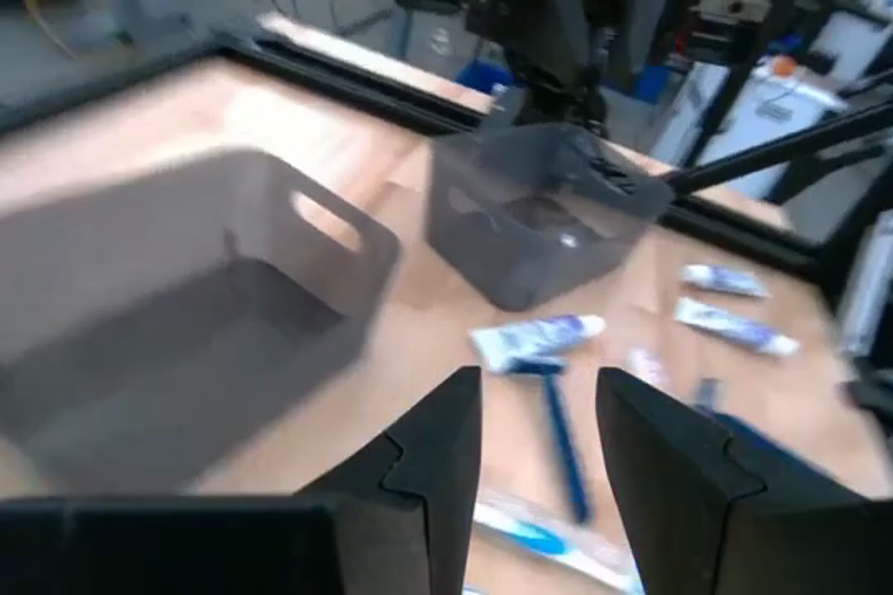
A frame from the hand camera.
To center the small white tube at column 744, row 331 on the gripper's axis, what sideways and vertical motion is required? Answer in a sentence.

Shift 211mm to the right and 130mm down.

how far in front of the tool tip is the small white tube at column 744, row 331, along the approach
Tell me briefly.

Roughly 340mm ahead of the tips.

